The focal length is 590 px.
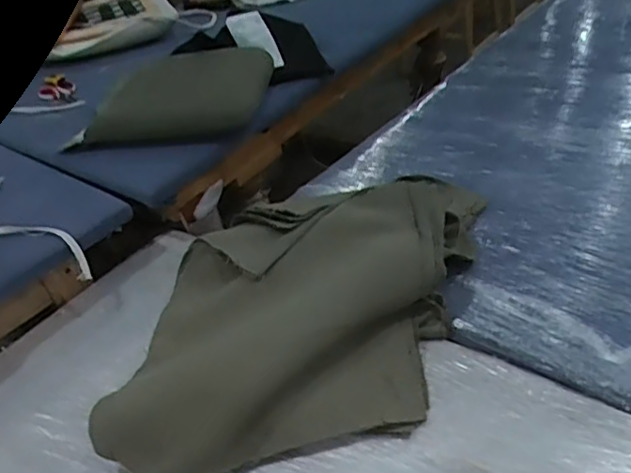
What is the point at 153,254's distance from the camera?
1.243 metres

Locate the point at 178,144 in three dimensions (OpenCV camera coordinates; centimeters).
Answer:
(-30.7, -20.6, 133.0)

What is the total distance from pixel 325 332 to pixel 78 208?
1.969 feet

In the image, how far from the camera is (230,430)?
2.639 feet

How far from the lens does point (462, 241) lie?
1.053 metres

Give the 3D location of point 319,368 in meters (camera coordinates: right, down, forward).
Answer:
(0.006, 0.184, 0.825)

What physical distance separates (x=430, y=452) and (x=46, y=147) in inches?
42.87

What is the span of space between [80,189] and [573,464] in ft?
3.321

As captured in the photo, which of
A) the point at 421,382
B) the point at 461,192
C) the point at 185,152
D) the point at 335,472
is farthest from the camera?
the point at 185,152

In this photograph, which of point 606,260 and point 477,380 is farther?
point 606,260

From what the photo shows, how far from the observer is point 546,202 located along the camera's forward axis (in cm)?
113.7

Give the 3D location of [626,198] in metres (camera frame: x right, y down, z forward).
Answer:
(0.594, -0.073, 1.128)

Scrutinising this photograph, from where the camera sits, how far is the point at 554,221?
1101 mm

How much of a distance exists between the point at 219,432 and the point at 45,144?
0.905 m

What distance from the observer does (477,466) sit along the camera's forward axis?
756 mm

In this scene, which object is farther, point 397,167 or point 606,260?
point 397,167

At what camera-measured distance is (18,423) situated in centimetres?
94.5

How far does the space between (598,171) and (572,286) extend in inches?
13.91

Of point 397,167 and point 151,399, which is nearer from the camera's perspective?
point 151,399

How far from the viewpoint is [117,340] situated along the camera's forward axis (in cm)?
103.6

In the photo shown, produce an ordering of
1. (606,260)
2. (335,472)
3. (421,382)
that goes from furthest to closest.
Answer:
1. (606,260)
2. (421,382)
3. (335,472)

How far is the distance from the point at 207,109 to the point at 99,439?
2.523 feet

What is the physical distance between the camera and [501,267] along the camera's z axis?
1.037m
